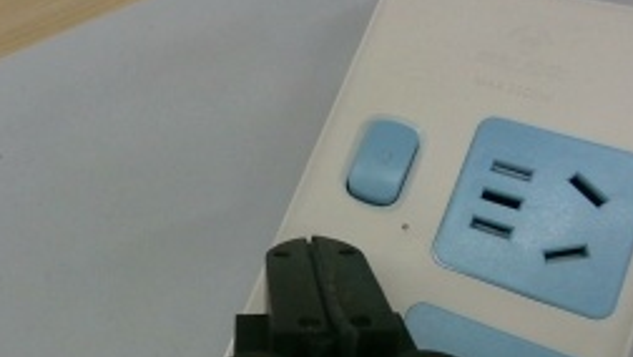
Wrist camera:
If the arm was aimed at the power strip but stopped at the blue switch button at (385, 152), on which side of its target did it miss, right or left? left
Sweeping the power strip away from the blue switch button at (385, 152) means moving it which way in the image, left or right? right
